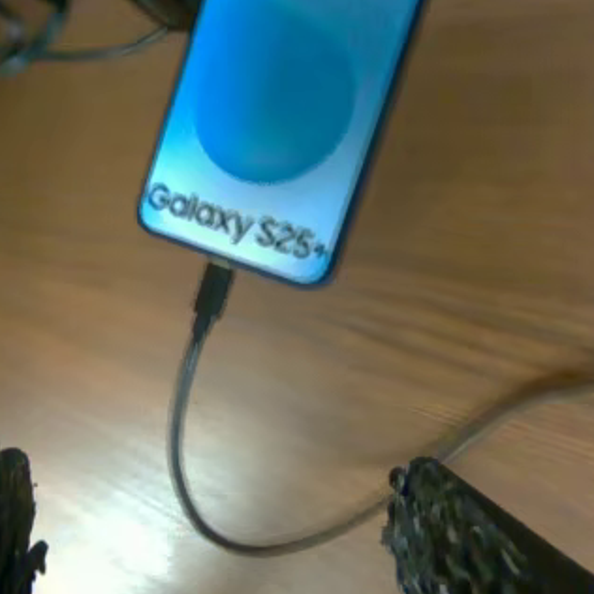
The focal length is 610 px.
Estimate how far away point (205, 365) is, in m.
0.384
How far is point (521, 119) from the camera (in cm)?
27.4
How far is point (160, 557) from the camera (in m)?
0.387
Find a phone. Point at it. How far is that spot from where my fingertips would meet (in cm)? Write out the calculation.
Where the fingertips would meet: pixel (220, 483), depth ≈ 9.5 cm
Phone: pixel (309, 15), depth ≈ 18.8 cm
Forward = object depth − fingertip depth = 18.8 − 9.5 = 9.3 cm
Right of the fingertips ≈ 2.7 cm
Down from the fingertips ≈ -11.0 cm
Distance = √(forward² + right² + down²) = √(9.3² + 2.7² + (-11.0)²) = 14.7 cm
